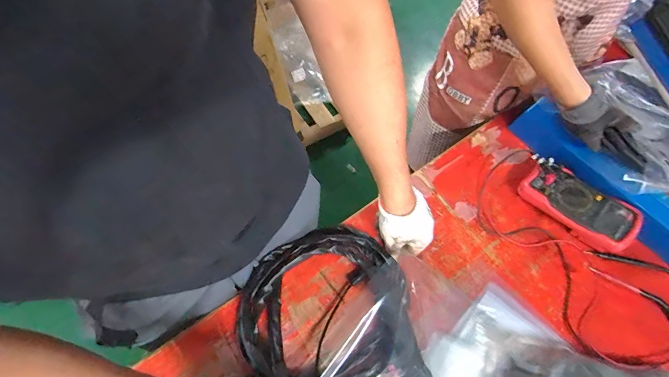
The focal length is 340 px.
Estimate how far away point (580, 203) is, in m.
0.595
